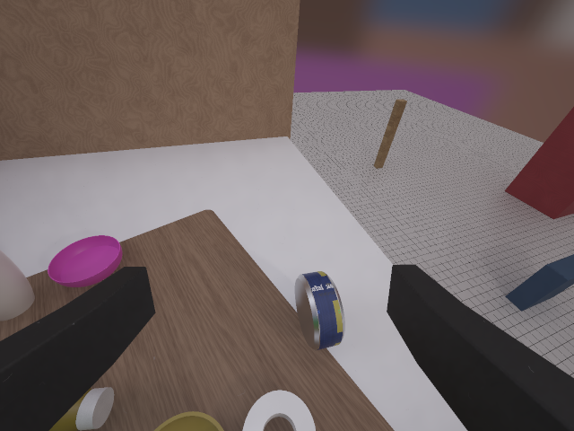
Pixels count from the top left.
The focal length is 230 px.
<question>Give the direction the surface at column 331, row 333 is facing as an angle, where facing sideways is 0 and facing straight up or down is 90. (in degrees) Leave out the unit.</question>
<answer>26</answer>
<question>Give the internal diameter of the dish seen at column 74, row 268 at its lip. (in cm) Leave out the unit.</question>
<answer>8.4</answer>
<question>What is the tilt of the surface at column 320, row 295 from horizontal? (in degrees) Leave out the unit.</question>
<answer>9</answer>
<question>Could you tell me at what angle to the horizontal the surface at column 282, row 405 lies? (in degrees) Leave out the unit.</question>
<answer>0</answer>
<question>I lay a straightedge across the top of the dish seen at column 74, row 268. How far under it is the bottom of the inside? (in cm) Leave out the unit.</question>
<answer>1.8</answer>
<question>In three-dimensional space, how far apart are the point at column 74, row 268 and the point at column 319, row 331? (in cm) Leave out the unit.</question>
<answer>36.7</answer>
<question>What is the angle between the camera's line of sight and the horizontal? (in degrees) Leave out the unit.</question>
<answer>41</answer>
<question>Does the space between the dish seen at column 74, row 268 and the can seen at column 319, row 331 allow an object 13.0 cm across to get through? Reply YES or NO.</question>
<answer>YES</answer>
